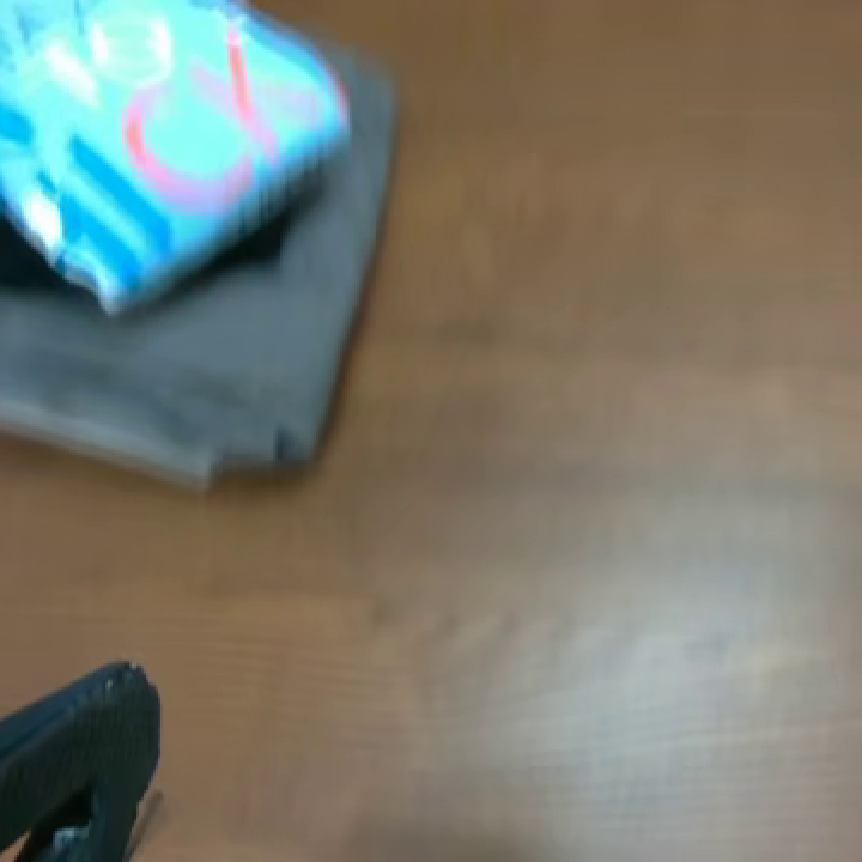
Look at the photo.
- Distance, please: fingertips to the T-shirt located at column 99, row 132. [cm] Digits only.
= 36.5
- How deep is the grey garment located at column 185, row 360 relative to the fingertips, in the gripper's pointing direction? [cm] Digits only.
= 29.0
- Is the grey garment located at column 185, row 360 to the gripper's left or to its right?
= left
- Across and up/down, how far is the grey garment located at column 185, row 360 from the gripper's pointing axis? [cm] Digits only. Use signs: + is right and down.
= -17.2, 6.5
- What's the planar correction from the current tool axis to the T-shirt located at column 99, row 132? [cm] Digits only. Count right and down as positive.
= -19.7, -4.0
